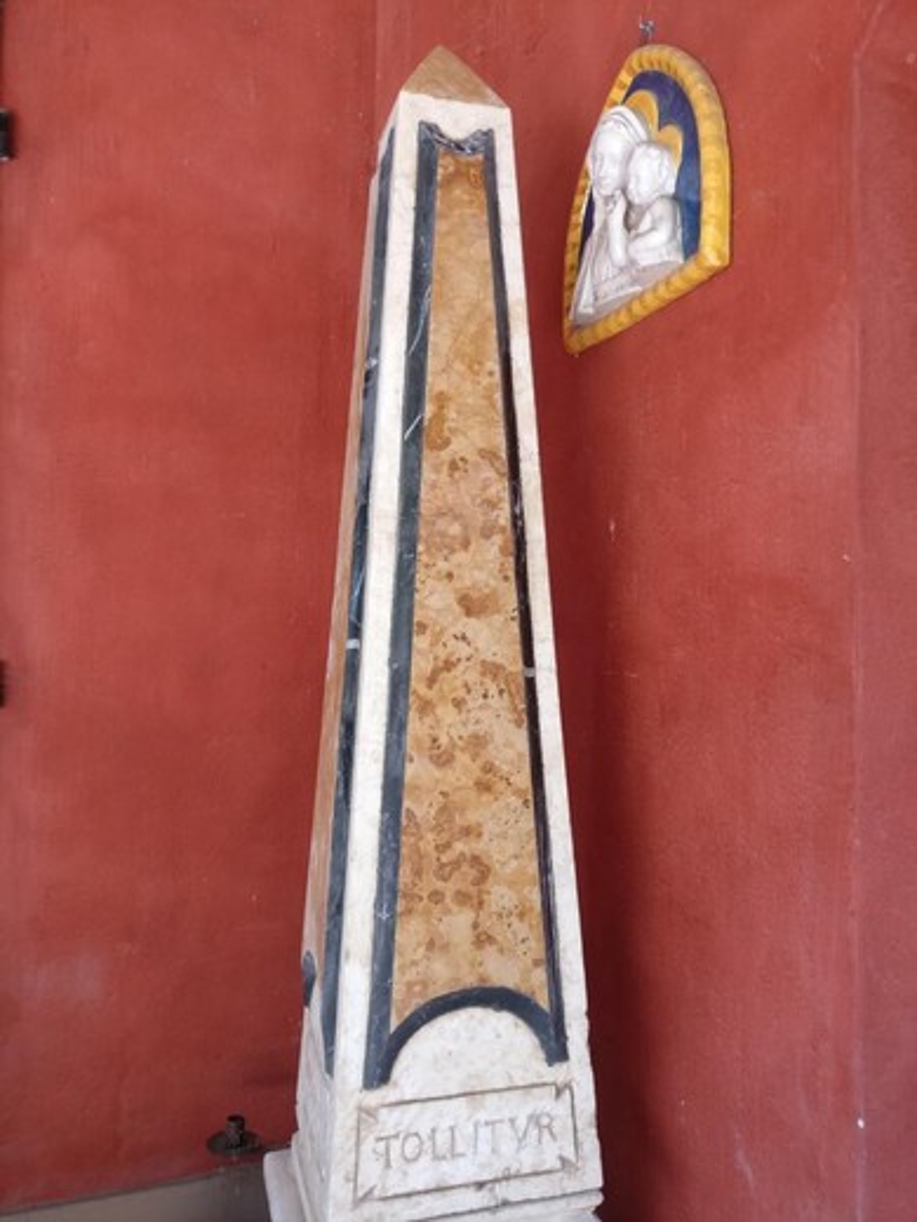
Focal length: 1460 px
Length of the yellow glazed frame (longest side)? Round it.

About 0.4 m

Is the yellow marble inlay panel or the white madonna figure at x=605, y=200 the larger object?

The yellow marble inlay panel

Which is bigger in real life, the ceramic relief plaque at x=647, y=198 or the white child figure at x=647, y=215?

The ceramic relief plaque

